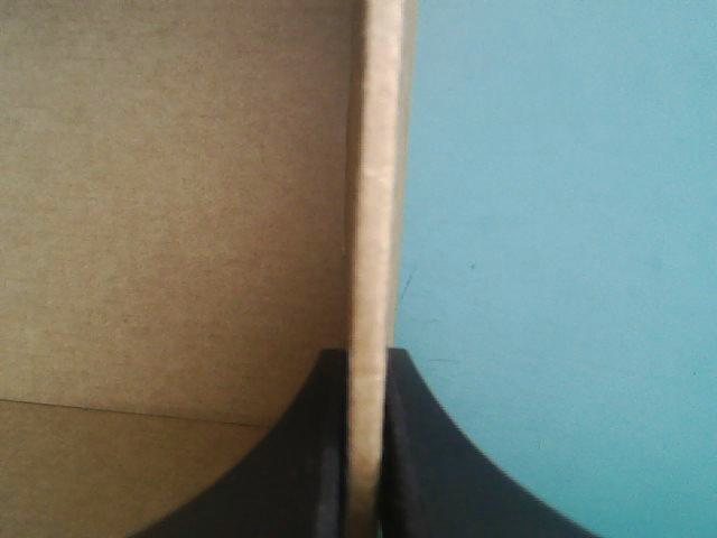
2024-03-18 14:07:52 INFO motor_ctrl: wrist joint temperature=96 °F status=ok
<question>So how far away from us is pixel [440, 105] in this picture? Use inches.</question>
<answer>12.1 in</answer>
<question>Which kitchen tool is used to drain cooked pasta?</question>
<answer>A colander</answer>
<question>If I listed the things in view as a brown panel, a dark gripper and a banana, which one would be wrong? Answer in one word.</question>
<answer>Banana</answer>
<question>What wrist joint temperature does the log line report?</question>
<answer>The log line reports a wrist joint temperature of 96 °F.</answer>
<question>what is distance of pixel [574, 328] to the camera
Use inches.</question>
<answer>12.1 in</answer>
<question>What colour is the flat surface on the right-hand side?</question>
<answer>Teal blue</answer>
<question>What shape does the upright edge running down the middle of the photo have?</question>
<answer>It is a long, narrow, nearly straight strip.</answer>
